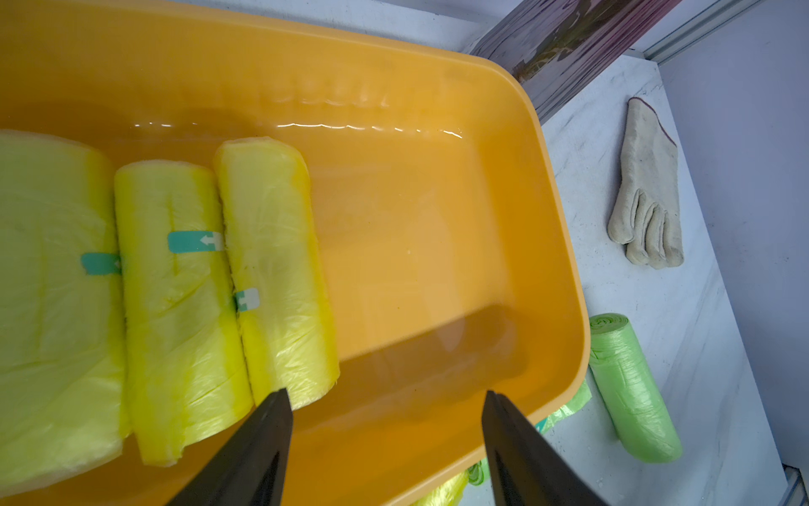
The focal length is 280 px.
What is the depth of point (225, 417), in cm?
13.6
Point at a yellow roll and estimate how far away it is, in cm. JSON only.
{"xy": [282, 299], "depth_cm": 15.1}
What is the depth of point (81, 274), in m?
0.124
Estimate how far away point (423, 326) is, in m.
0.236
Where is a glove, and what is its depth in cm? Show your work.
Pixel: (644, 220)
Endpoints: (637, 97), (646, 263)
Size in the image = √((646 - 637)² + (263 - 97)²) = 166 px
Physical size ≈ 24.8 cm
Depth = focal length × physical size / size in the image = 280 × 24.8 / 166 = 41.8 cm
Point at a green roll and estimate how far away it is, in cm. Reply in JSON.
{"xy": [636, 406], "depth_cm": 28.1}
